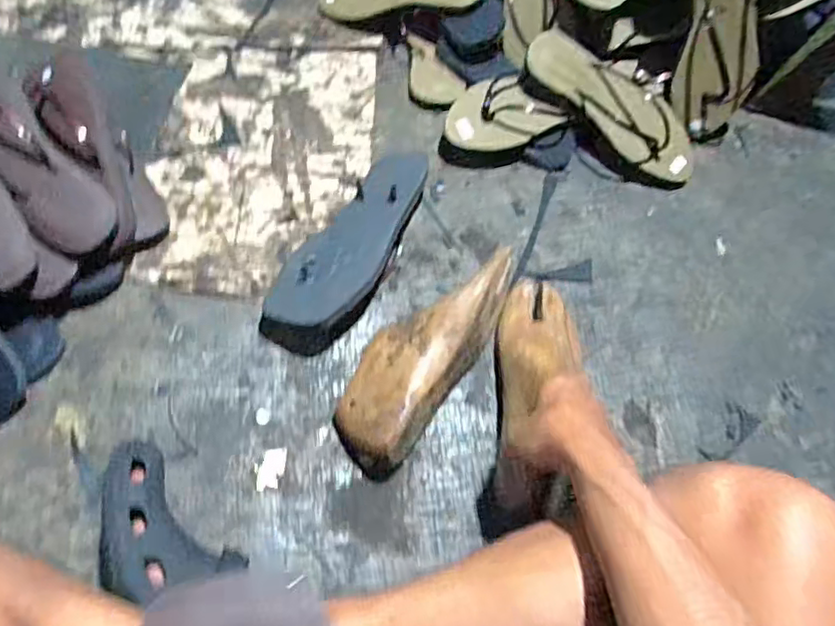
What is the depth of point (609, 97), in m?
0.751
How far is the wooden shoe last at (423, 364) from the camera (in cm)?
61.5
